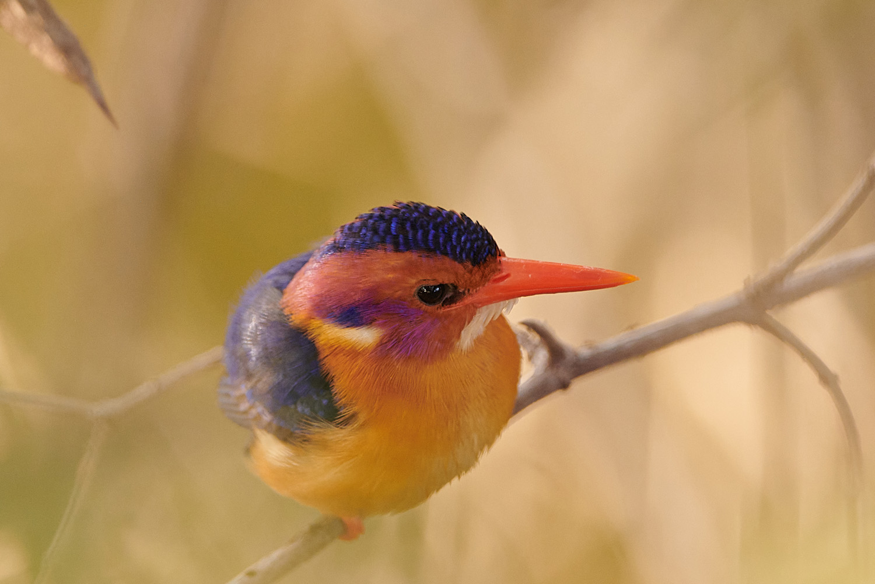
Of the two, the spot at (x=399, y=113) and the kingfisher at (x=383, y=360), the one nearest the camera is the kingfisher at (x=383, y=360).
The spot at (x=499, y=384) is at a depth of 146 mm.
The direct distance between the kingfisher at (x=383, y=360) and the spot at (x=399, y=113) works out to 64 mm.
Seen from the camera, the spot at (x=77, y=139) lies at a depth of 168 mm.
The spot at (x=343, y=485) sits 141 mm from the camera.
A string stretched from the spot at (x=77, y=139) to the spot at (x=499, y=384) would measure 88 mm.
